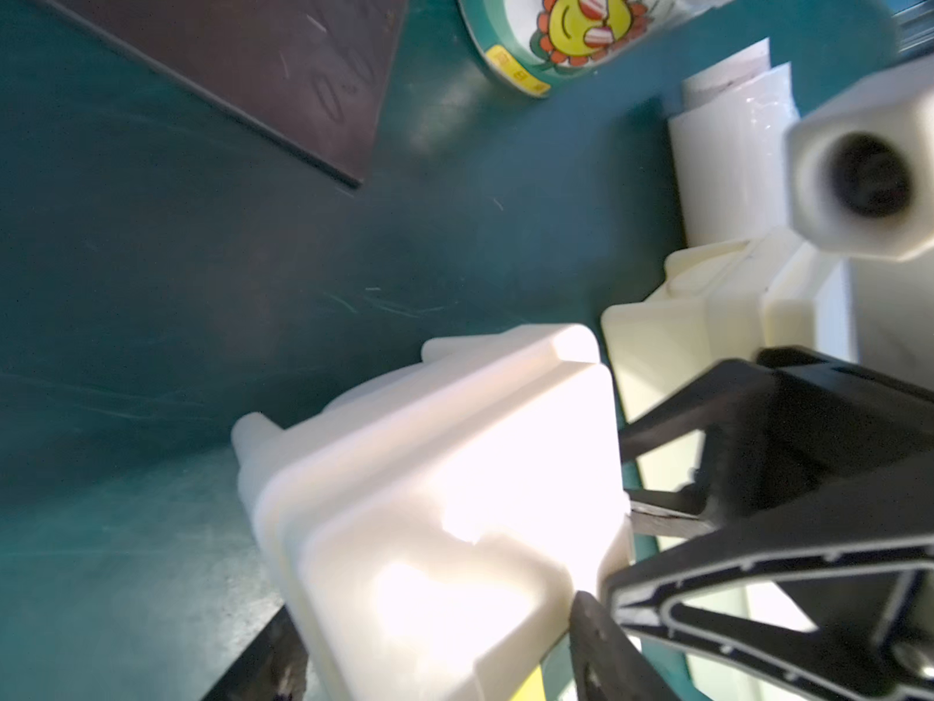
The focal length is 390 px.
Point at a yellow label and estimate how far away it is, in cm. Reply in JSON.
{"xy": [503, 62], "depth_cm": 15.4}
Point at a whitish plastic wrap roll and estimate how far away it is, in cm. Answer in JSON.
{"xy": [729, 135], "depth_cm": 20.1}
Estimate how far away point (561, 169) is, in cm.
18.7
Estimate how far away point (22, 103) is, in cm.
9.2
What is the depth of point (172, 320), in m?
0.112
